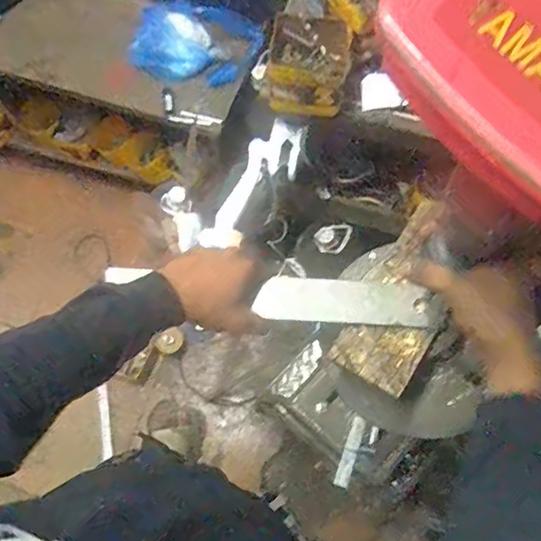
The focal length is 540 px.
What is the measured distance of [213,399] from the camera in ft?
4.940

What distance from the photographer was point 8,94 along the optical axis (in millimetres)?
1536

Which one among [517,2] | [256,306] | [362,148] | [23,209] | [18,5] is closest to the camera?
[517,2]

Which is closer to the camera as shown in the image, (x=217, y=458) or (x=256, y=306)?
(x=256, y=306)

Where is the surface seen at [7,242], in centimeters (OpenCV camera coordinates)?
(-81.4, -8.3, 173.5)

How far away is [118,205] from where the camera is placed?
67.22 inches

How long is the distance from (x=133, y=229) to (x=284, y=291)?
4.005ft

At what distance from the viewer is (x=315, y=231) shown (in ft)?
4.181

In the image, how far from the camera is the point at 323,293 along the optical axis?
59.8 centimetres

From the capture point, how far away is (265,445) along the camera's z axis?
4.814ft

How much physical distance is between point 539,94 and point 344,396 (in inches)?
19.25

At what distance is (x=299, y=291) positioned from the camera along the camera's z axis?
59.5 cm

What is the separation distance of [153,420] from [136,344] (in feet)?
3.310

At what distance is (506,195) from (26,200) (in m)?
1.793

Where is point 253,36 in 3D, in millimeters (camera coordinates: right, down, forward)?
(-37, -534, 1300)

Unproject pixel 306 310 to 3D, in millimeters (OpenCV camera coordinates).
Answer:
(40, 45, 594)

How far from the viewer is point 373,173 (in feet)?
4.010

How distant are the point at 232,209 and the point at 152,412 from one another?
0.745 meters

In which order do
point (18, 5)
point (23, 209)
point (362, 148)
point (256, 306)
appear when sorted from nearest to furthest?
point (256, 306) → point (362, 148) → point (18, 5) → point (23, 209)

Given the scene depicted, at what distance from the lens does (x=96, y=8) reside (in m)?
1.420

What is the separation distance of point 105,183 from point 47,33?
40.9 cm

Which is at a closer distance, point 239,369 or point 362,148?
point 362,148

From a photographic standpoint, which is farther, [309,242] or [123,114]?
[123,114]
